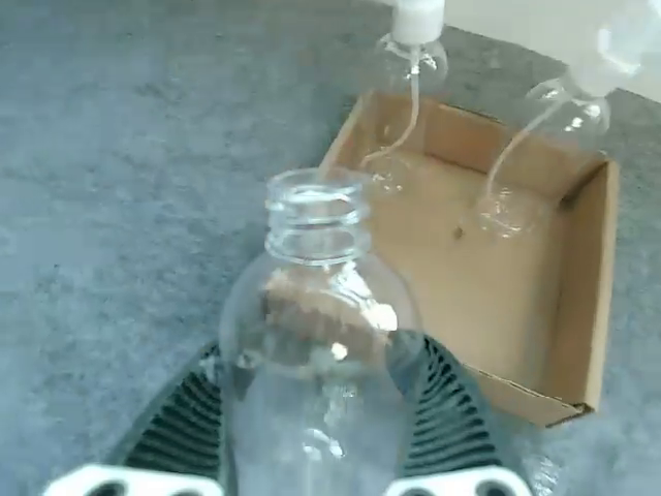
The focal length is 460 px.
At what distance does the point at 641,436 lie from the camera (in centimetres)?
22.6

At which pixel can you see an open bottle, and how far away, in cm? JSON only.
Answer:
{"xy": [318, 311], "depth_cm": 8.7}

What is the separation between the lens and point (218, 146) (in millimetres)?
308

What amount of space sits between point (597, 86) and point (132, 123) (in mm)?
274

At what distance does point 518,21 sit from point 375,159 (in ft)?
0.625

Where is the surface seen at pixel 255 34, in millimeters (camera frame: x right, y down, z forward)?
(-70, -173, 378)

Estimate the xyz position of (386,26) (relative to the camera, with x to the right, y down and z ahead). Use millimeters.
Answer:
(38, -190, 399)

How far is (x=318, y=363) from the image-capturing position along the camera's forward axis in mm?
88

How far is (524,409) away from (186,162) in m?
0.239

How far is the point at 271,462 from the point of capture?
0.298 feet

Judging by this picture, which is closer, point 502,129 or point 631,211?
point 502,129

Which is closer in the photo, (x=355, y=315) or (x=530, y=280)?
(x=355, y=315)

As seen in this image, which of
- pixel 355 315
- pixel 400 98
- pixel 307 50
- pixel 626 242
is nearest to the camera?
pixel 355 315

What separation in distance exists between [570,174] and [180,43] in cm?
30.0

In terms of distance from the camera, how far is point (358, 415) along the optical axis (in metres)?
0.092

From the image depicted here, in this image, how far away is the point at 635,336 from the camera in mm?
256

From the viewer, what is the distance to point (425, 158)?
12.39 inches

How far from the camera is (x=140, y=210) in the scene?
276 mm
